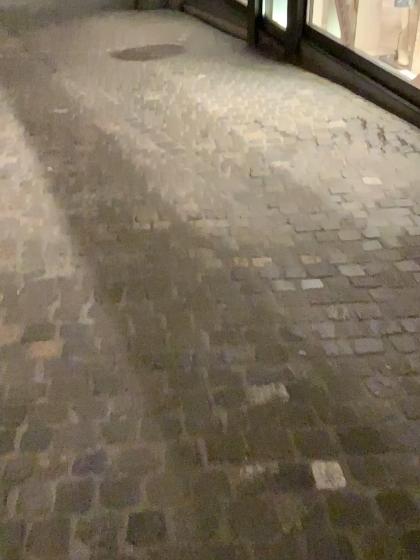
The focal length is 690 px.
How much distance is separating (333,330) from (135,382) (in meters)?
0.65

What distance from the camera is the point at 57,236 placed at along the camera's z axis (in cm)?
293

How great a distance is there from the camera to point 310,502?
5.21 feet

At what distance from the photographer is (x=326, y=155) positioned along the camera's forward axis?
380 cm

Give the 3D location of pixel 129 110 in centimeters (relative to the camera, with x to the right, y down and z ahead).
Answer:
(-57, -119, 477)

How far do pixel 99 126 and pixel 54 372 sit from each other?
2715 millimetres

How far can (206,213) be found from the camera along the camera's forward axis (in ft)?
10.2

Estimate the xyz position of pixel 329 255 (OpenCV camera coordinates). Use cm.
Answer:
(47, -9, 267)

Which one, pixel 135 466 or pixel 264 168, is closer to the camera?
pixel 135 466

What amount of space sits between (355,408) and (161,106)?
3408 mm

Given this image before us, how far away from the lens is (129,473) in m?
1.69

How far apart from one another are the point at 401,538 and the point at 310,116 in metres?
3.37

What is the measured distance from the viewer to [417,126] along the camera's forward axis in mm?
4166

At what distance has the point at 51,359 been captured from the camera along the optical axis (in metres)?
2.11

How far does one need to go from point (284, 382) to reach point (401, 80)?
3091 millimetres

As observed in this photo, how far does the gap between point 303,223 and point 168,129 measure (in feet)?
5.52

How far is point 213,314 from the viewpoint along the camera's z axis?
2300 millimetres

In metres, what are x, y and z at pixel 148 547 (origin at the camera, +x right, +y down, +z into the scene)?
(-0.13, 0.56, 1.50)

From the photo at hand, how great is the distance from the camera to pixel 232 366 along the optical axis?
2.05 metres
